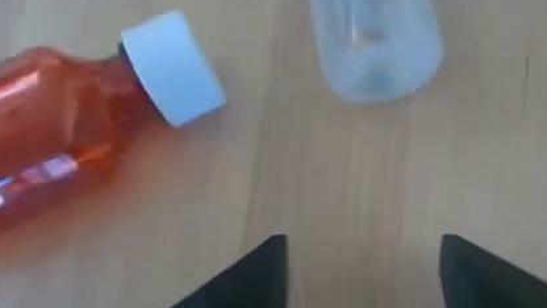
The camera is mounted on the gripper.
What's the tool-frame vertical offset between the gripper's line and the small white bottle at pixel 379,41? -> Up 5.2 centimetres.
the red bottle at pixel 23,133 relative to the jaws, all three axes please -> Left 9.0 centimetres, up 3.0 centimetres, forward 1.2 centimetres.
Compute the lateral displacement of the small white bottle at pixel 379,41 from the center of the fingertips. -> Right 0.3 centimetres.
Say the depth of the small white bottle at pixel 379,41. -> 11.8 centimetres.
